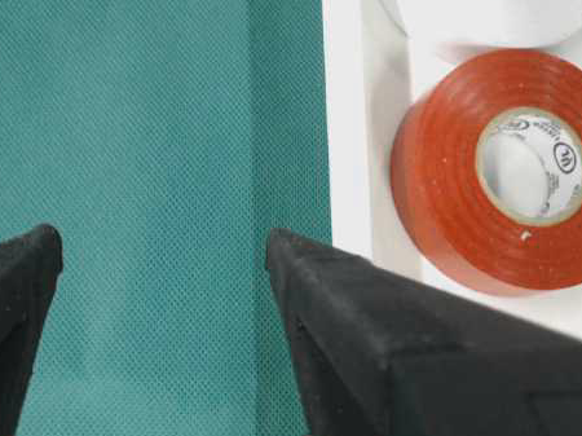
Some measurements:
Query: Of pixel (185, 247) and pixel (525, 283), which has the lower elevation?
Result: Pixel (185, 247).
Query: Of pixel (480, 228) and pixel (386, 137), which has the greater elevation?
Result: Pixel (480, 228).
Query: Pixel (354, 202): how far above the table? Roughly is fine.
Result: 2 centimeters.
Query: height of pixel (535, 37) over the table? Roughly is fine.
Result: 2 centimeters.
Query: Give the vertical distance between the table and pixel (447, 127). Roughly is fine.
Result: 2 centimeters.
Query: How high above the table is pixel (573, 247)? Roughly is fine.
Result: 2 centimeters.
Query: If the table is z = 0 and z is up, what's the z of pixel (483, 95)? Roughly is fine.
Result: 2 centimeters.
